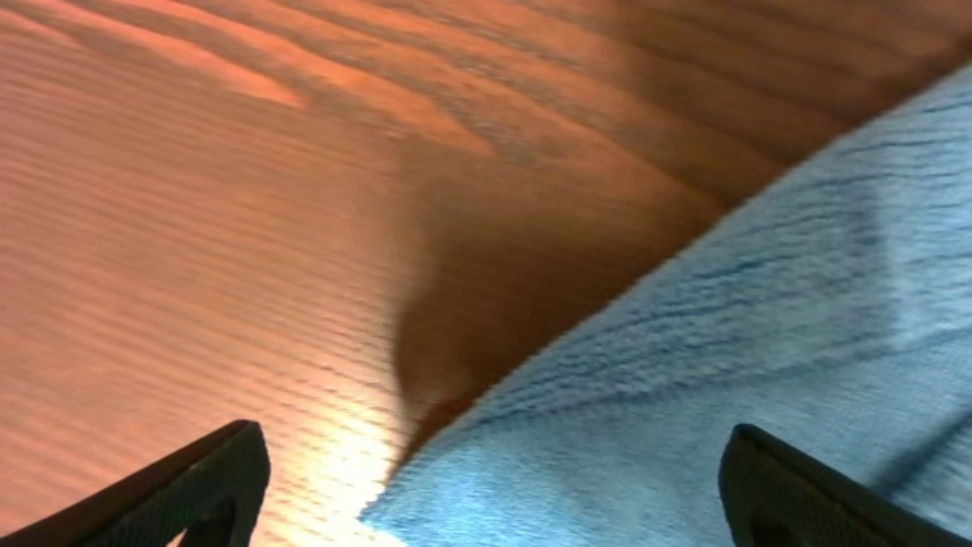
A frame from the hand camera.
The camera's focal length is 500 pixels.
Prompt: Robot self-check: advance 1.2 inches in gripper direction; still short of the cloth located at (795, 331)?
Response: yes

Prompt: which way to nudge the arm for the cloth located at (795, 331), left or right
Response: right

